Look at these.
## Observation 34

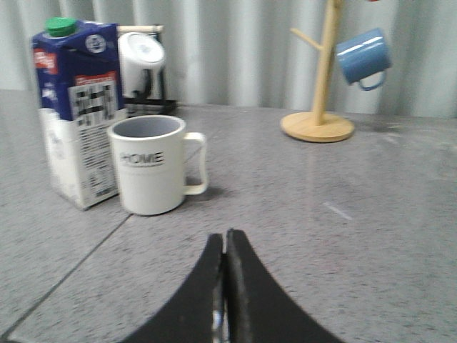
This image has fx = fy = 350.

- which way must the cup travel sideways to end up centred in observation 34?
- Right
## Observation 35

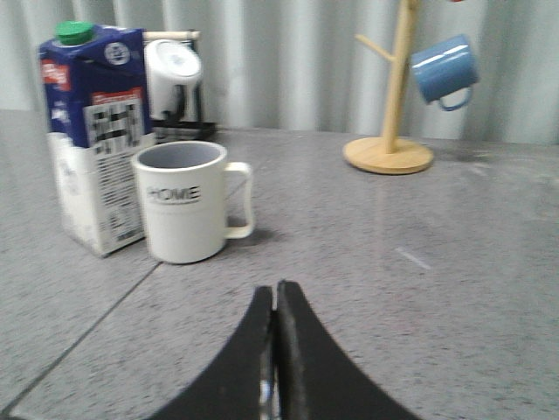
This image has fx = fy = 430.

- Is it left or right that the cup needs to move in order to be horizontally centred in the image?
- Right
